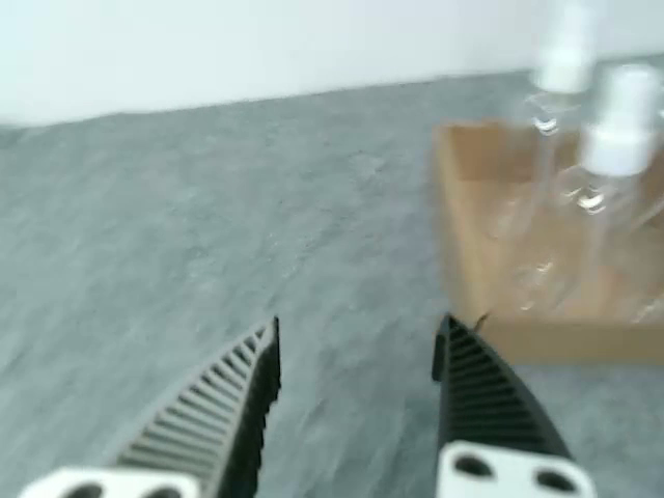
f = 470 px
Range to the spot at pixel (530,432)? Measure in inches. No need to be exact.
3 in
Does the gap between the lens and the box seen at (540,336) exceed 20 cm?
yes
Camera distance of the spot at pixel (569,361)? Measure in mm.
267 mm
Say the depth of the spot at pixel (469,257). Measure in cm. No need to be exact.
25 cm
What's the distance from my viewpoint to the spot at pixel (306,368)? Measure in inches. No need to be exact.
11 in
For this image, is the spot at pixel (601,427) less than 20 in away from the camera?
yes
